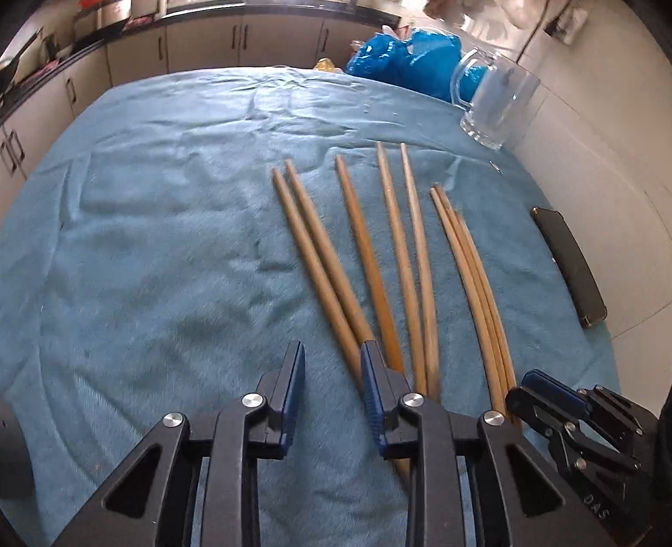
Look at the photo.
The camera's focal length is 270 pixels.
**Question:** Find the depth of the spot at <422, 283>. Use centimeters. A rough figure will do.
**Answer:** That's 16 centimeters.

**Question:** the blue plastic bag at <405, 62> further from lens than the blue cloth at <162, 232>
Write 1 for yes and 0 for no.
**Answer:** 1

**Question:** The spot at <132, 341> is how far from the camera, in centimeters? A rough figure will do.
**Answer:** Roughly 11 centimeters from the viewpoint.

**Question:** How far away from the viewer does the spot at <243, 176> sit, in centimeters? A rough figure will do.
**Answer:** Approximately 18 centimeters.

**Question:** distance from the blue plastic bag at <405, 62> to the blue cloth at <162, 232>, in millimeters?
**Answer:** About 642 millimeters, straight-line.

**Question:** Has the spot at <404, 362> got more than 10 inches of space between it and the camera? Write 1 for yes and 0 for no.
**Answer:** 0

